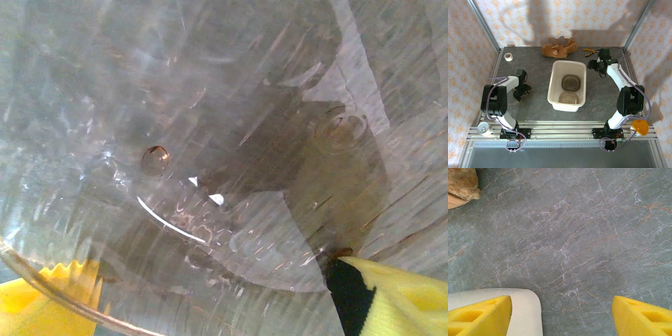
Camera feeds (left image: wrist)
(1) Please tell me the depth of the point at (269, 314) as seen from the camera. Roughly is fine.
Solution: 99 mm
(2) Estimate the real-world distance between the point at (77, 180) and the point at (43, 88). Roughly is fine.
Solution: 26 mm
(3) Report the point-to-point distance between the point at (202, 168) and the point at (269, 314). Roughly is fine.
Solution: 62 mm
(4) Please report the distance between the lens and the point at (77, 180). Roughly is fine.
Solution: 78 mm
